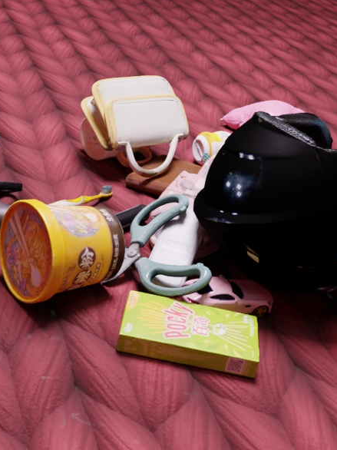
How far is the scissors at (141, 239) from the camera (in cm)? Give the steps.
Opposite edges: (103, 282), (208, 282)
True span parallel to the image plane ≈ 13.6 cm
Span in pixels = 208 − 103 = 105 px
Focal length ≈ 700 px
Depth = focal length × true span ÷ span in pixels = 700 × 13.6 ÷ 105 = 90.7 cm
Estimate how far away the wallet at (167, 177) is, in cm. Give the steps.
Opposite edges: (125, 182), (201, 166)
True span parallel to the image plane ≈ 12.8 cm
Span in pixels = √((201 − 125)² + (182 − 166)²) = 78 px
Depth = focal length × true span ÷ span in pixels = 700 × 12.8 ÷ 78 = 114.9 cm
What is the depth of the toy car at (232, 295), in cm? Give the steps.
Opposite edges: (183, 295), (268, 313)
True span parallel to the image plane ≈ 10.8 cm
Span in pixels = √((268 − 183)² + (313 − 295)²) = 87 px
Depth = focal length × true span ÷ span in pixels = 700 × 10.8 ÷ 87 = 86.9 cm
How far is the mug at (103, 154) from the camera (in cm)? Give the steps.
Opposite edges: (79, 128), (151, 159)
True span parallel to the image plane ≈ 13.5 cm
Span in pixels = √((151 − 79)² + (159 − 128)²) = 78 px
Depth = focal length × true span ÷ span in pixels = 700 × 13.5 ÷ 78 = 121.2 cm
